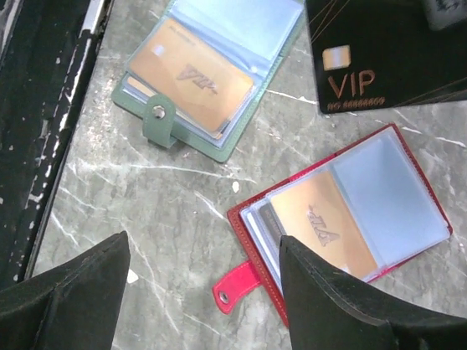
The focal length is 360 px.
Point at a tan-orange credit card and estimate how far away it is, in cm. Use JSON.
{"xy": [183, 69], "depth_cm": 28.6}
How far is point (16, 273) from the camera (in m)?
0.27
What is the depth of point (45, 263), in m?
0.27
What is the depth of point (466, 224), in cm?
30.1
